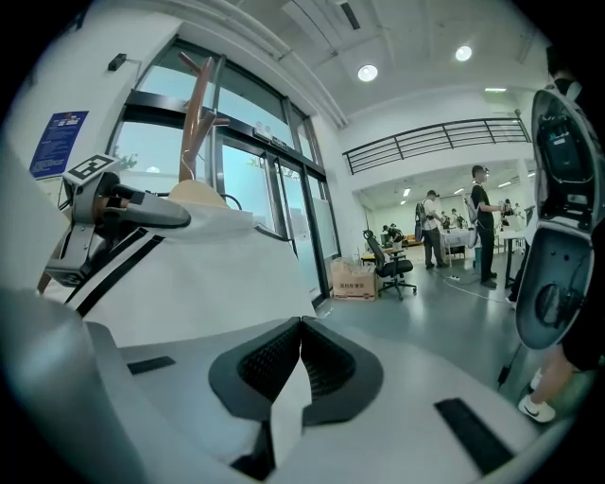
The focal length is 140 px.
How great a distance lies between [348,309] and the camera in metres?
2.01

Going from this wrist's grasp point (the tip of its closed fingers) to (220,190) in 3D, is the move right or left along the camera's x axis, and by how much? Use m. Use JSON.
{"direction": "left", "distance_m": 0.768}

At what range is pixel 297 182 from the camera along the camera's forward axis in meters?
2.26

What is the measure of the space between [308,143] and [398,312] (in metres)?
3.89

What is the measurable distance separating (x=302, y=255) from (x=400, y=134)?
4.38 meters

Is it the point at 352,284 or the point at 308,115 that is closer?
the point at 352,284

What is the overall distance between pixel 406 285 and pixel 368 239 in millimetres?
1040

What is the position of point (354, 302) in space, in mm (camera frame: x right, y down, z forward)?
(835, 962, 2200)

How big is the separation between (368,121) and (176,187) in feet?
17.71

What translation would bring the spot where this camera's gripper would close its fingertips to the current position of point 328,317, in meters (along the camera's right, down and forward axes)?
(0.349, 0.996, 1.795)

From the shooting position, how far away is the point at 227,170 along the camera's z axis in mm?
1266

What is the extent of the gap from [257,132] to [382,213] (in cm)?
568.2

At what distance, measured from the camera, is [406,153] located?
3080 millimetres

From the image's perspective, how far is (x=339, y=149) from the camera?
3.79 meters

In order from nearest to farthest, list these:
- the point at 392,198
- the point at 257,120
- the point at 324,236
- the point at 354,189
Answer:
the point at 257,120 → the point at 324,236 → the point at 354,189 → the point at 392,198

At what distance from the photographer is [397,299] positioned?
1.93m

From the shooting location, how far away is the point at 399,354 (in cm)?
95.4

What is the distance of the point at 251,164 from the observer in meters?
1.54

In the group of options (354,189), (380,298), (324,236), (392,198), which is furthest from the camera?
(392,198)

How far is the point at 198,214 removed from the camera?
5.98 inches

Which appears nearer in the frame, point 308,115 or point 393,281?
point 393,281

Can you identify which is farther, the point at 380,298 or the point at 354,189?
the point at 354,189

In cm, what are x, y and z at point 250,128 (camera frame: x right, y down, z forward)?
(-67.7, -146.6, 144.5)

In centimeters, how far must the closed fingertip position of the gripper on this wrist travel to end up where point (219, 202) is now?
21.4

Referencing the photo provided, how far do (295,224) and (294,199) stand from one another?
0.40 meters

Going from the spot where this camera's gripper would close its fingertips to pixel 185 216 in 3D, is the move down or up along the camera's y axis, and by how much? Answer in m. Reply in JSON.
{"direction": "up", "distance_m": 0.086}

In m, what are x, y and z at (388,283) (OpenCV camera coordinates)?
(1.542, 0.715, 2.341)
